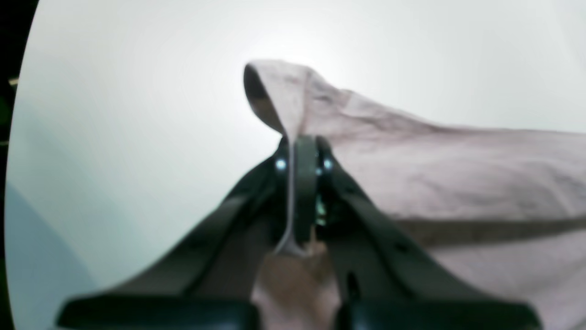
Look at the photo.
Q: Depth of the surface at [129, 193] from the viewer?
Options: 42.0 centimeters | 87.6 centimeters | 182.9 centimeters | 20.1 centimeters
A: 20.1 centimeters
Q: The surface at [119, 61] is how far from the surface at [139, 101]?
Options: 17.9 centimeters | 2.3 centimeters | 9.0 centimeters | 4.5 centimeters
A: 4.5 centimeters
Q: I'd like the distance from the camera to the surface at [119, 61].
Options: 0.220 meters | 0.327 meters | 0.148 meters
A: 0.220 meters
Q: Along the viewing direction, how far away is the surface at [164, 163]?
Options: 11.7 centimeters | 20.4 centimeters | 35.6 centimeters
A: 20.4 centimeters
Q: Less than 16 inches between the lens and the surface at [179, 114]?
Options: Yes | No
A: Yes
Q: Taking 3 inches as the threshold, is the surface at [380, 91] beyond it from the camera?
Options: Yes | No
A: Yes
